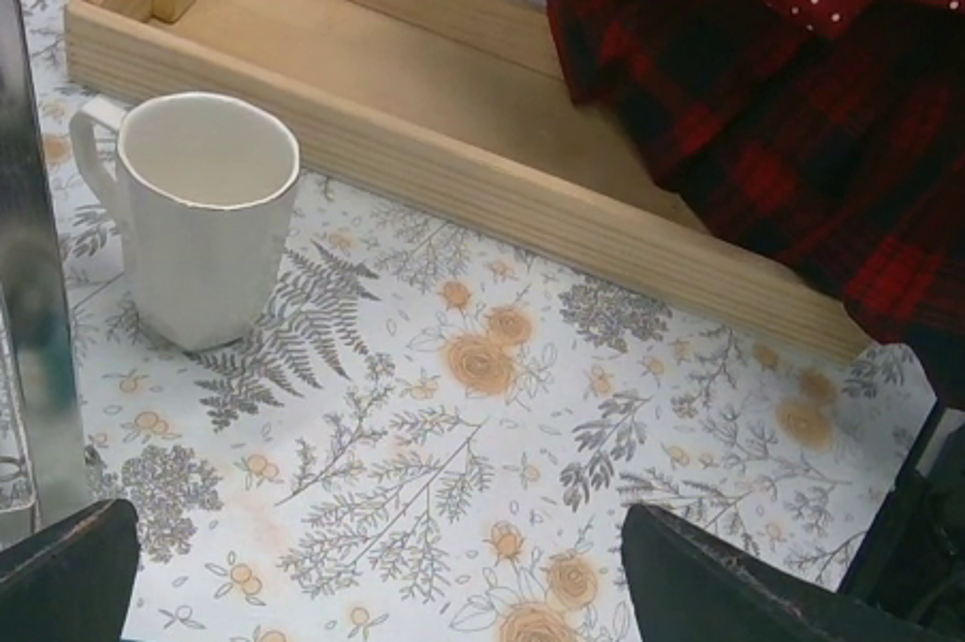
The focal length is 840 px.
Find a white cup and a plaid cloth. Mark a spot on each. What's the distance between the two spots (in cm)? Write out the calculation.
White cup: pixel (220, 220), depth ~ 36.6 cm
Plaid cloth: pixel (899, 158), depth ~ 48.1 cm
Difference in the image plane ~ 37.6 cm
Depth difference = 48.1 - 36.6 = 11.5 cm
Straight-line distance = sqrt(difference in the image plane**2 + depth difference**2) = sqrt(37.6**2 + 11.5**2) = 39.3 cm
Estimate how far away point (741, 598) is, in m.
0.102
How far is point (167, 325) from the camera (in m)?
0.429
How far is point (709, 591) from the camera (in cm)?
11.2
